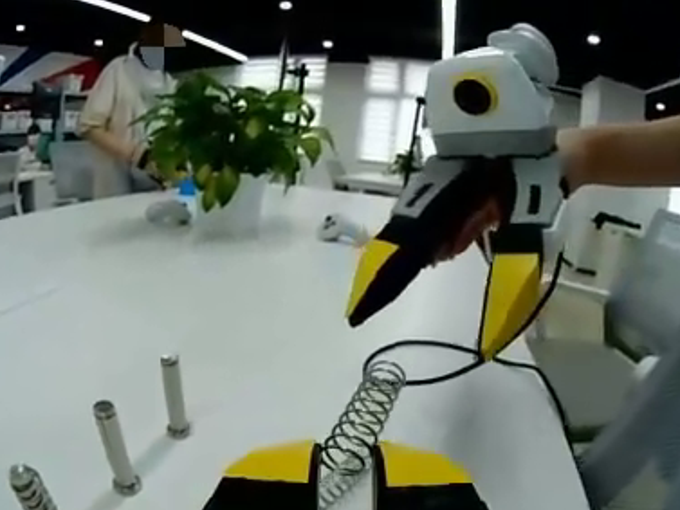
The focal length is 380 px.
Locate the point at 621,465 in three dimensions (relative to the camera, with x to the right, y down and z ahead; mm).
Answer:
(187, 140, 173)

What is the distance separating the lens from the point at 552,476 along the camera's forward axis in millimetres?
190

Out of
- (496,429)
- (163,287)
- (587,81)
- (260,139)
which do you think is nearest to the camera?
(496,429)

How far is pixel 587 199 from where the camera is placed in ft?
12.238

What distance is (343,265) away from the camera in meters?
0.616

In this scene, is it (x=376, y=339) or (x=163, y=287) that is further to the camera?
(x=163, y=287)

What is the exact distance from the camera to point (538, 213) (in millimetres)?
173

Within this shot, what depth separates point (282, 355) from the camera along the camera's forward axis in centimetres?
32.6

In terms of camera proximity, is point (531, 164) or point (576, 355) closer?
point (531, 164)

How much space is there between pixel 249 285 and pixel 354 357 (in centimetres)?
20.8

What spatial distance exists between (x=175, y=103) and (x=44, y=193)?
256.6cm

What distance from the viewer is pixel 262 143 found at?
2.207 ft

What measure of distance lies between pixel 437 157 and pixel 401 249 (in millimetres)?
85

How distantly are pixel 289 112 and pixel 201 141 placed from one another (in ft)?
0.570

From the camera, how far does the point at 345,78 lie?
5122 millimetres

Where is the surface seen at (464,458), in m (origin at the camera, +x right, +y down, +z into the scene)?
(0.081, 0.133, 0.214)

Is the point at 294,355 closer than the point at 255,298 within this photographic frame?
Yes

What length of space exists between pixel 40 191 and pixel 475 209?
317.1 centimetres

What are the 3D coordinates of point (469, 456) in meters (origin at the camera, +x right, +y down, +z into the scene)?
(0.085, 0.133, 0.215)

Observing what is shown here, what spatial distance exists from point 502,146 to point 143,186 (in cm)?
144.0

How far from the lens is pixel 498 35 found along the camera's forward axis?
0.192m

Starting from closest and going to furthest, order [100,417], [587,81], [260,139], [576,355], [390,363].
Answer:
1. [100,417]
2. [390,363]
3. [260,139]
4. [576,355]
5. [587,81]

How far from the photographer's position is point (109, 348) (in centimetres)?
29.2
